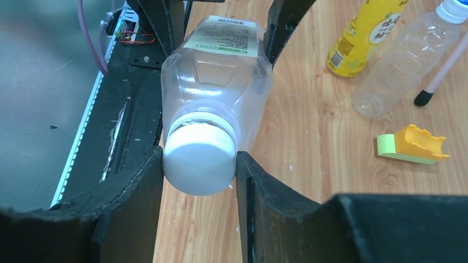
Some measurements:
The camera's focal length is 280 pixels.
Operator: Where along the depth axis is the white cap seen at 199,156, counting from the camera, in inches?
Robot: Roughly 5.3 inches.
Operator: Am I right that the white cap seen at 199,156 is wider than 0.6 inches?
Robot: Yep.
